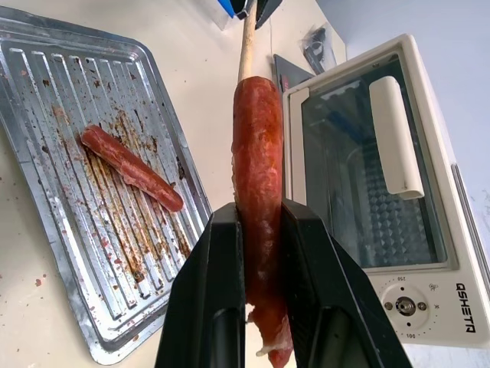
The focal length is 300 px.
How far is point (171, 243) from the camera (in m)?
0.252
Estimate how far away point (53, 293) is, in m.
0.183
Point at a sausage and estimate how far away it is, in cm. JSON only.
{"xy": [256, 152], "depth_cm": 8.7}
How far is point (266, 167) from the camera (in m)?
0.086
